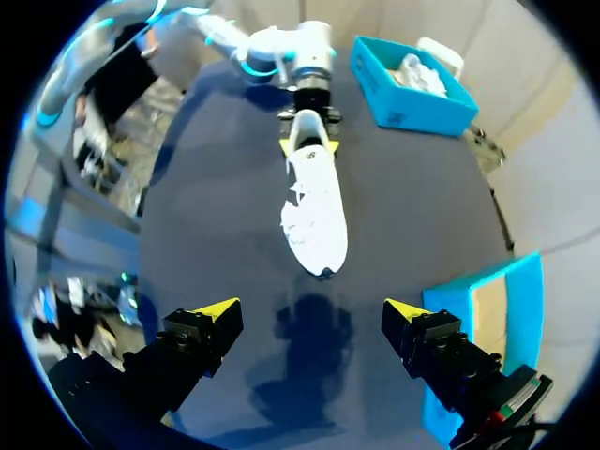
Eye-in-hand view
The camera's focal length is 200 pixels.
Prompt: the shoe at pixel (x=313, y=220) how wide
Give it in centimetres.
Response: 9.0

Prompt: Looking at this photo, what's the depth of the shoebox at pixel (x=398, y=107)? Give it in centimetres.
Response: 37.1

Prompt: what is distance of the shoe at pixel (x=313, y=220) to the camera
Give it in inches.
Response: 11.8

